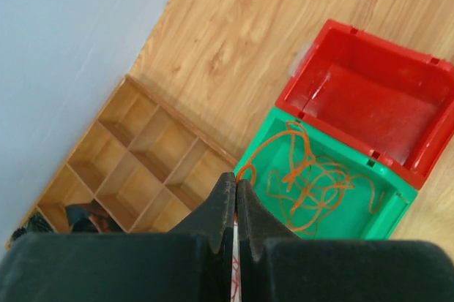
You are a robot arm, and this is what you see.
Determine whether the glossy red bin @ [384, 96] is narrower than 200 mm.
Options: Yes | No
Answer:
Yes
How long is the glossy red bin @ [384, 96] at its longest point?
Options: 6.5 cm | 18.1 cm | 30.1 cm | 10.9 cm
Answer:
18.1 cm
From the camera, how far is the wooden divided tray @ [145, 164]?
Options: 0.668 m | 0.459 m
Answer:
0.459 m
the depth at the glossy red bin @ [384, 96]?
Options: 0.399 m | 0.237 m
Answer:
0.399 m
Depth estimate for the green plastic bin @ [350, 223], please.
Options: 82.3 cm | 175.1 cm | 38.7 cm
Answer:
38.7 cm
